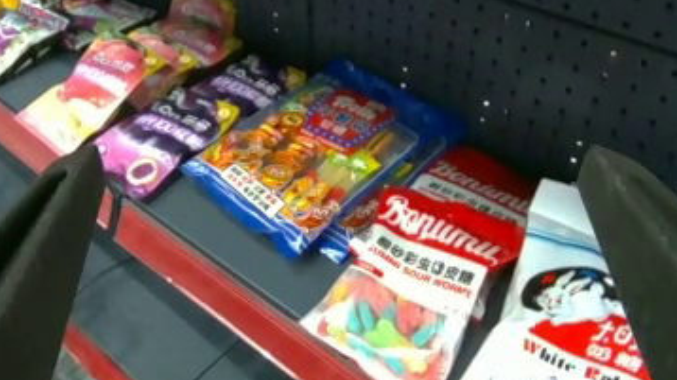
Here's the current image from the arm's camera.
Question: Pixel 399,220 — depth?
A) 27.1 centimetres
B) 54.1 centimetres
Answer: B) 54.1 centimetres

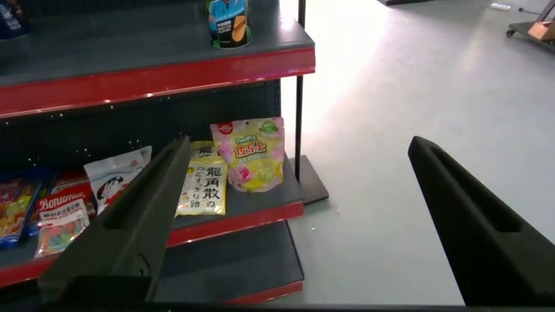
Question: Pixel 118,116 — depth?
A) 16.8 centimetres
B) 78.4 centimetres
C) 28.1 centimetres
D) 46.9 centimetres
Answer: B) 78.4 centimetres

